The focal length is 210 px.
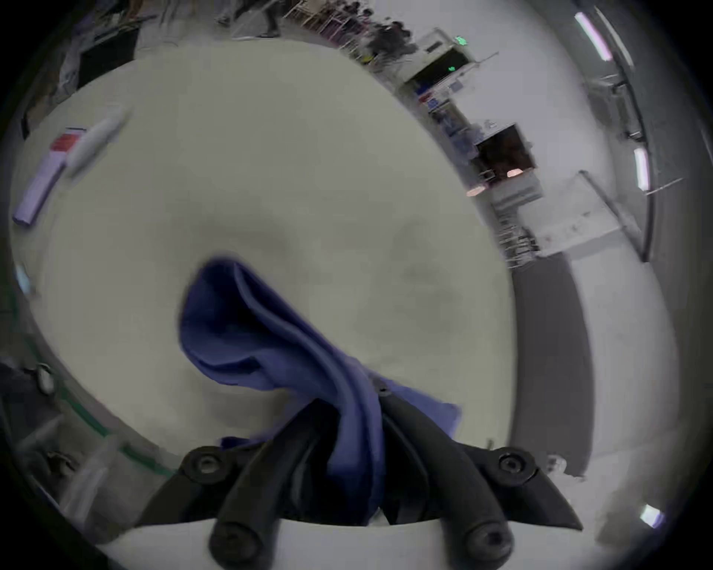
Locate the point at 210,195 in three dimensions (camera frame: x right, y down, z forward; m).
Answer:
(-0.207, -0.129, 0.236)

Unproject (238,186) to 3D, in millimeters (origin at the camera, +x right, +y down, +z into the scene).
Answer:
(-179, -150, 265)

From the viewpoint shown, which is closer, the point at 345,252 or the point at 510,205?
the point at 345,252

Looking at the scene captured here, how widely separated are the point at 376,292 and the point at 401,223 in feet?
0.69

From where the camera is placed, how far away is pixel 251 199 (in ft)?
0.90

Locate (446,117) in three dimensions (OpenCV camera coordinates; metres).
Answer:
(2.456, -4.581, 4.225)

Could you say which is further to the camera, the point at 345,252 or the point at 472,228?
the point at 472,228

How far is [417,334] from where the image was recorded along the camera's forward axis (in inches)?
16.02

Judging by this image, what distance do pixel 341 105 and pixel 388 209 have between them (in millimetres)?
436

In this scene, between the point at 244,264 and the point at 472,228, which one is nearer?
the point at 244,264

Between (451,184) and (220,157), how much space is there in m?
1.01

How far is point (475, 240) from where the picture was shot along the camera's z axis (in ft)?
2.81

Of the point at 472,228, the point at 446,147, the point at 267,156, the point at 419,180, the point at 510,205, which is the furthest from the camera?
the point at 510,205

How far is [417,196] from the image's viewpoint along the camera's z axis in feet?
1.96

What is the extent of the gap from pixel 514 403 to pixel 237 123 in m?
1.46

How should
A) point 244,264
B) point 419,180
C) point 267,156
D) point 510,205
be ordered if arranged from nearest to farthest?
point 244,264 < point 267,156 < point 419,180 < point 510,205

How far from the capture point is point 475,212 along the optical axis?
3.528 feet

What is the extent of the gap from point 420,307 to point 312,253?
25.7cm

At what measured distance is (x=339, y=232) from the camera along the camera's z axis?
36.1 centimetres

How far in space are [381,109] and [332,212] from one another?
779 millimetres

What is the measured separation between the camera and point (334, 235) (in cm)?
35.2

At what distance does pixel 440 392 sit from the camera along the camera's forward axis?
409 mm

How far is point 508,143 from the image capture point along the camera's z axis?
4.60m
